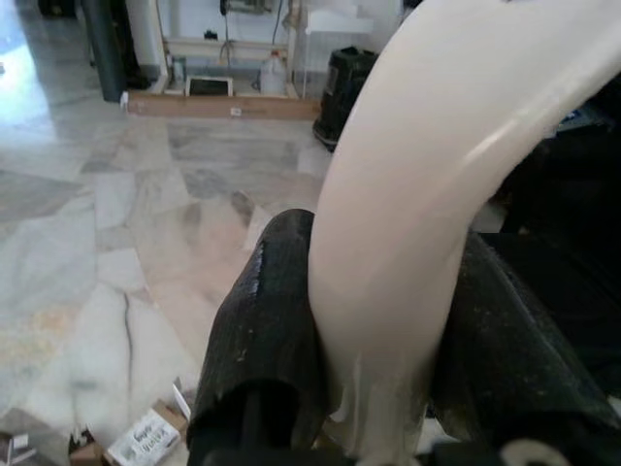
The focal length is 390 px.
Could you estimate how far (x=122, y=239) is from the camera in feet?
3.736

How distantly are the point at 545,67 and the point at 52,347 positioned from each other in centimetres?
103.5

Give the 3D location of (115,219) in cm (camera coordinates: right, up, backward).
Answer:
(-59.6, 2.3, -120.4)

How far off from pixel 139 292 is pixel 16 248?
40.0 centimetres

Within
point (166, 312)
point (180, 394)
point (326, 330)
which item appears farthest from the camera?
point (166, 312)

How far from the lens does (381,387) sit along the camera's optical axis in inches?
2.45

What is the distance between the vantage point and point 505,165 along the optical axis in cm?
7.1

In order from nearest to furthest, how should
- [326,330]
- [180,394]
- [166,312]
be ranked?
[326,330], [180,394], [166,312]

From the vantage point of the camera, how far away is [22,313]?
0.914m

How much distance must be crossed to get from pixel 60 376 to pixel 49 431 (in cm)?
11.4

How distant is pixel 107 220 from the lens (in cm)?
119.7

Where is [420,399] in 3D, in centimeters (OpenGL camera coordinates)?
(1.9, -3.0, -6.8)

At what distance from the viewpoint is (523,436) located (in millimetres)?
67

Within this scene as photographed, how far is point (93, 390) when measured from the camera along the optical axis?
2.580 ft

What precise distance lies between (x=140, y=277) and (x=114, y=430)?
396 mm

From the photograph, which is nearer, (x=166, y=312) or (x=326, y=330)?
(x=326, y=330)

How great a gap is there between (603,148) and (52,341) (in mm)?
1281

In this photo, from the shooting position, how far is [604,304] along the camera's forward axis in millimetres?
828

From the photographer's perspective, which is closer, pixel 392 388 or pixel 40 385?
pixel 392 388

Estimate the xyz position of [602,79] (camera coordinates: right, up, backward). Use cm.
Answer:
(4.9, 2.5, -6.6)

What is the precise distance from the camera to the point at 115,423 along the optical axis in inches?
29.09

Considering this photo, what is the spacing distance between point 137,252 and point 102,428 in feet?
1.600

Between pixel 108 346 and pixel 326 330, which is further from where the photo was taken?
pixel 108 346
